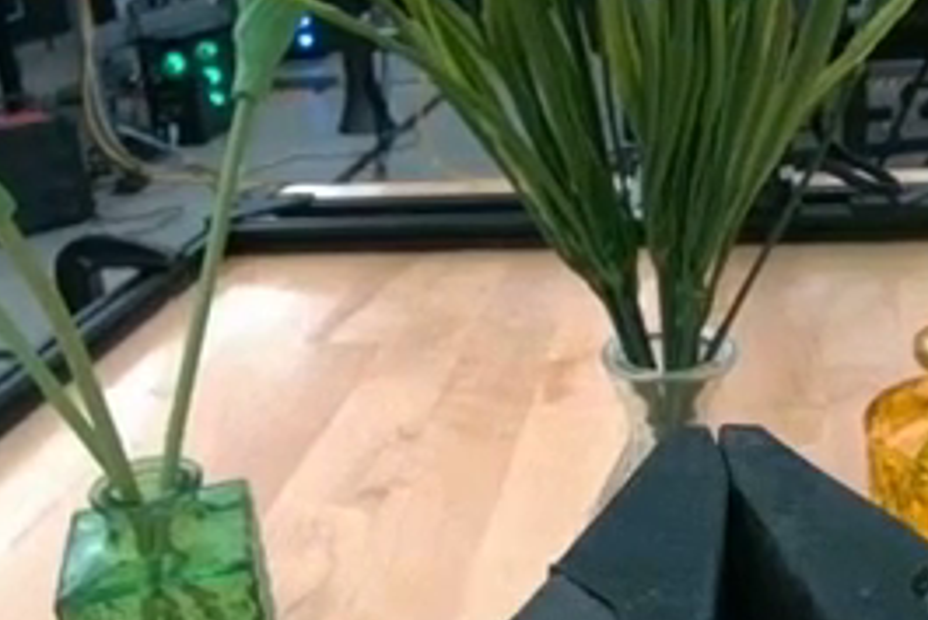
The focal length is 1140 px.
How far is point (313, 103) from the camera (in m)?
5.317
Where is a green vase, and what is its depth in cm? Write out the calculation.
Location: (173, 586)
Opposite edges: (57, 586), (267, 586)
Size in pixels = 267 − 57 = 210 px
Physical size ≈ 5.4 cm
Distance = focal length × physical size ÷ size in pixels = 1140 × 5.4 ÷ 210 = 29.3 cm
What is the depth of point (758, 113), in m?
0.269
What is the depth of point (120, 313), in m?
0.658
